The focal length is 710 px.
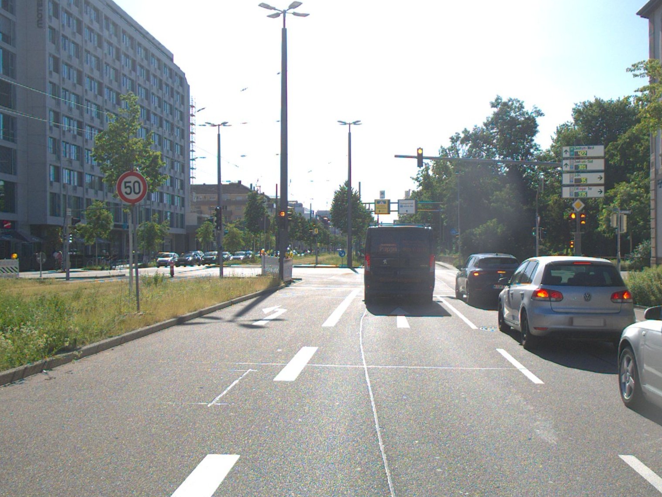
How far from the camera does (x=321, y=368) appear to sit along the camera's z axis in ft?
30.2

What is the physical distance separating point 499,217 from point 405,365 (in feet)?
207

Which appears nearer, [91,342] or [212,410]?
[212,410]

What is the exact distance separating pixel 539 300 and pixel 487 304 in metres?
9.09

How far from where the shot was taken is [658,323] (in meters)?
6.77

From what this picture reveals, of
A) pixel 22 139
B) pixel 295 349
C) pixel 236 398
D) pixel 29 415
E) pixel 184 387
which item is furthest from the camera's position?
pixel 22 139

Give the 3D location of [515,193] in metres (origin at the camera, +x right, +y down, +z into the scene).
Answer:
(18.56, -5.24, 70.23)

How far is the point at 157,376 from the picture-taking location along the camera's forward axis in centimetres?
860

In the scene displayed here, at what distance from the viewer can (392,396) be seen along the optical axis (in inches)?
293

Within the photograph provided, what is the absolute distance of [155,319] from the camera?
13.4 meters

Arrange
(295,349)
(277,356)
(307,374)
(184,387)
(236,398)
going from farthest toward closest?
1. (295,349)
2. (277,356)
3. (307,374)
4. (184,387)
5. (236,398)

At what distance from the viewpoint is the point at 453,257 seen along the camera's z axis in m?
71.3

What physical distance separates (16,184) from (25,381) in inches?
2833

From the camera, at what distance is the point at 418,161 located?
104 ft

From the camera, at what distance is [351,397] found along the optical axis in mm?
7414

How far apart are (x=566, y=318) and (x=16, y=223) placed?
72744mm

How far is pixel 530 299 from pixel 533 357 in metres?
1.09

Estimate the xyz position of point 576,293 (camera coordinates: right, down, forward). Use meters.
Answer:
(3.81, 0.67, 10.76)

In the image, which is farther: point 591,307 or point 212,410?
point 591,307

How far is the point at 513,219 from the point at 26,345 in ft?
210

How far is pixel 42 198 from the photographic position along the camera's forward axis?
7573 cm

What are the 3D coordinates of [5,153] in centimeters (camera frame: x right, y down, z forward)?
(-3247, -910, 7247)
